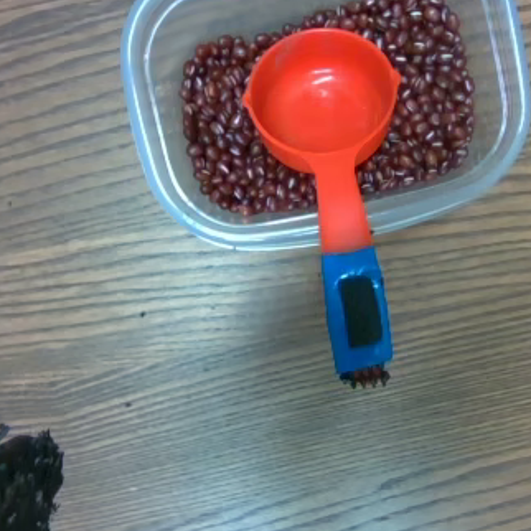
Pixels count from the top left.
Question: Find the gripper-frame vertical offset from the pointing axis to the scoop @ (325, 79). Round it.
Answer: 5 cm up.

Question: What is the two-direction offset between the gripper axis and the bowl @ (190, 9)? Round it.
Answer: 6 cm to the left; 8 cm up.

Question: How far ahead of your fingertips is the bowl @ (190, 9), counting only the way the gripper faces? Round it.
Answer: 17 cm.

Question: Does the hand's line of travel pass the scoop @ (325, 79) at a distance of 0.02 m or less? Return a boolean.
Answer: False

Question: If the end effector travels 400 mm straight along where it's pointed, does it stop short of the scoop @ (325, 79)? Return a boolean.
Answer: False

